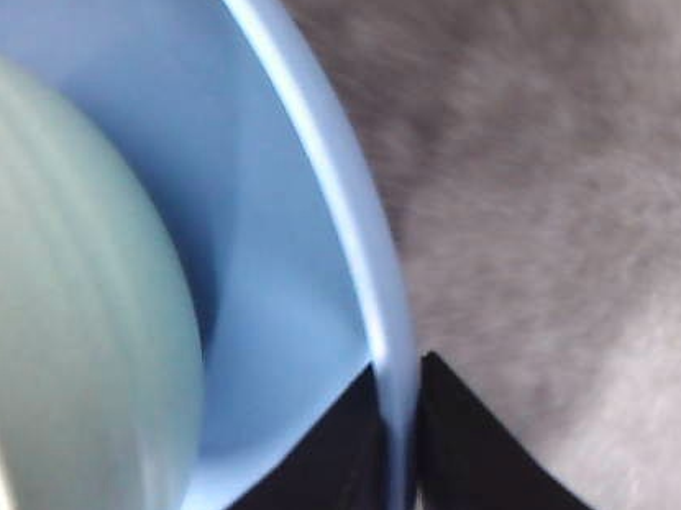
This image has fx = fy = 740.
[request] Give me the depth of the surface at [310, 141]. In centimeters, please.
[reply] 10.4 cm
[request] Could you estimate how far the surface at [604, 17] is from the camera in centimeters?
[reply] 12.3 cm
[request] camera distance: the surface at [138, 451] less than the surface at [128, 104]?
[reply] Yes
[request] Measure the surface at [310, 141] to the surface at [604, 17], straight line. In centimeters, please.
[reply] 5.9 cm
[request] In this picture, how far from the camera is the surface at [630, 391] in centimeters?
[reply] 14.0 cm
[request] Between the surface at [314, 307] and the surface at [50, 478], which is at greater depth?
[reply] The surface at [314, 307]
